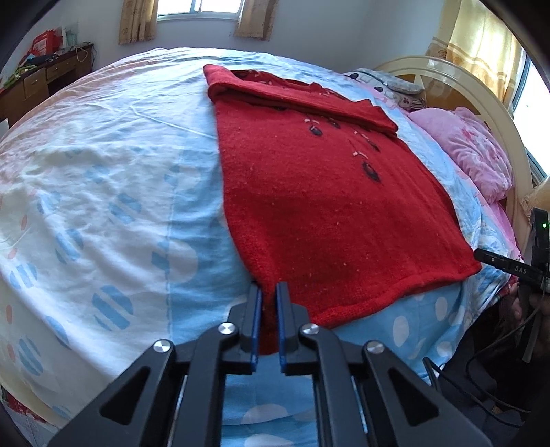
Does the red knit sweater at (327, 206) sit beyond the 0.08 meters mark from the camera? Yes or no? yes
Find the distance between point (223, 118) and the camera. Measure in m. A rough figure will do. 0.21
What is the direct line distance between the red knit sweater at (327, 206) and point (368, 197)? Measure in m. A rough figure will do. 0.06
